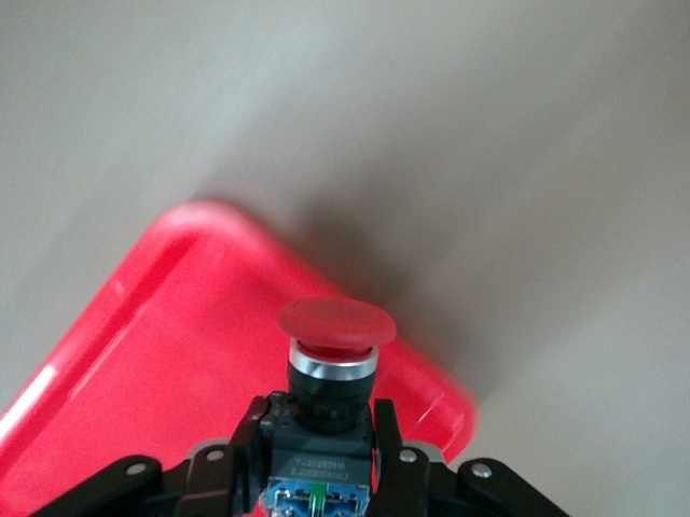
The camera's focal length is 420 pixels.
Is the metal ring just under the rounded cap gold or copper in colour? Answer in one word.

Silver

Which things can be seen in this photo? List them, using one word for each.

Button, tray, gripper

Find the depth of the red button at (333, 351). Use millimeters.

140

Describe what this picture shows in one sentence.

A black gripper holds a red mushroom-shaped push button above a shiny red tray on a plain grey surface.

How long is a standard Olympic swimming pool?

50 metres

